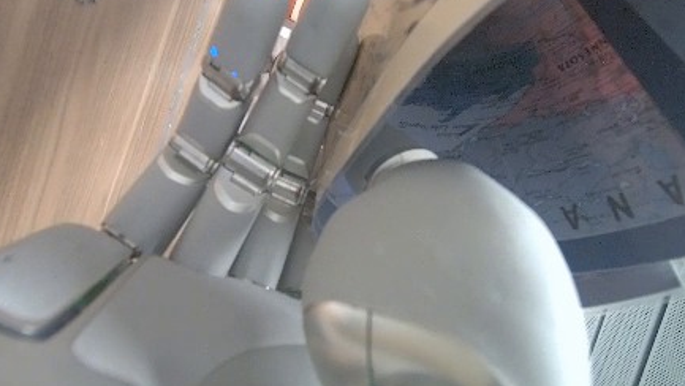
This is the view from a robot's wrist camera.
further back: the point at x=11, y=21 or the point at x=617, y=377 - The point at x=617, y=377
distance camera to the point at x=176, y=29 - 38.5 centimetres
the point at x=95, y=103 z distance from camera - 28.1 centimetres
farthest of the point at x=8, y=222 and the point at x=130, y=151 - The point at x=130, y=151
measured depth of the point at x=668, y=364 - 133.1 centimetres
